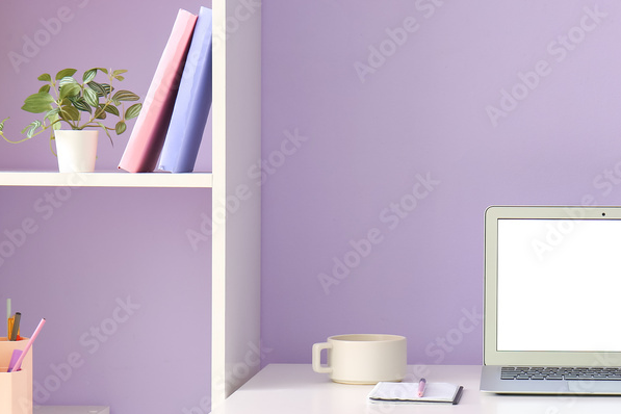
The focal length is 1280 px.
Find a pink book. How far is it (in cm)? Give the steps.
Position in the image: (159, 100)
Edge pixels: (134, 171), (188, 13)
Size in the image = √((188 - 134)² + (171 - 13)²) = 167 px
Physical size ≈ 22.2 cm
Depth = focal length · physical size / size in the image = 1280 · 22.2 / 167 = 170.2 cm
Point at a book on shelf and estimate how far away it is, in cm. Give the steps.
Position in the image: (190, 100)
Edge pixels: (176, 171), (209, 10)
Size in the image = √((209 - 176)² + (171 - 10)²) = 164 px
Physical size ≈ 21.6 cm
Depth = focal length · physical size / size in the image = 1280 · 21.6 / 164 = 168.6 cm
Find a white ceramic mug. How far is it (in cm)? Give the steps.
Position in the image: (362, 358)
Edge pixels: (312, 358), (405, 358)
Size in the image = 405 - 312 = 93 px
Physical size ≈ 12.6 cm
Depth = focal length · physical size / size in the image = 1280 · 12.6 / 93 = 173.4 cm
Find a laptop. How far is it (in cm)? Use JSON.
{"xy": [603, 302], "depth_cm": 178.8}
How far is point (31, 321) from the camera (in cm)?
190.7
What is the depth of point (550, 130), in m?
1.932
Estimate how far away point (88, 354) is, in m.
1.911
